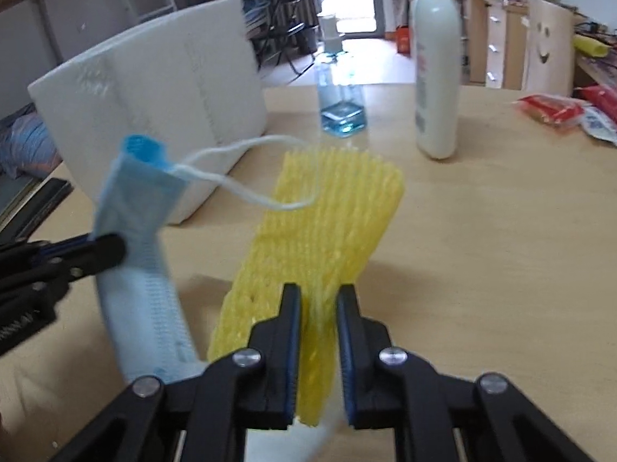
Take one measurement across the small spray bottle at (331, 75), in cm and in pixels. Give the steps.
Actual span ≈ 3.7 cm
Opposite edges: (316, 77), (354, 73)
Apparent span = sqrt((354 - 316)^2 + (77 - 73)^2) = 38 px
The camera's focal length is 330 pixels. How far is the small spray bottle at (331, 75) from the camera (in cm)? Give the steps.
Distance = focal length * actual span / apparent span = 330 * 3.7 / 38 = 32.1 cm
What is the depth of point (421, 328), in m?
0.174
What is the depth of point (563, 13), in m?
0.499
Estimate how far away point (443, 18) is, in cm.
20.6
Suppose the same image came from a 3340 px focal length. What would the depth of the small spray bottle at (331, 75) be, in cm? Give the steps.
Distance = focal length * actual span / apparent span = 3340 * 3.7 / 38 = 325.2 cm
